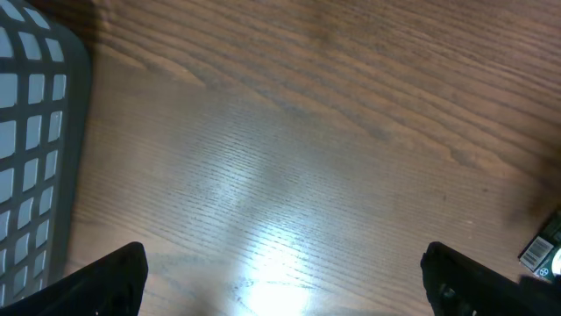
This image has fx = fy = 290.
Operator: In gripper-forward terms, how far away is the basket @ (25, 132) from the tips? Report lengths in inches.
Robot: about 5 inches
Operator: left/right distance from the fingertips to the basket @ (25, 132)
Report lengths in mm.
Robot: left 189 millimeters
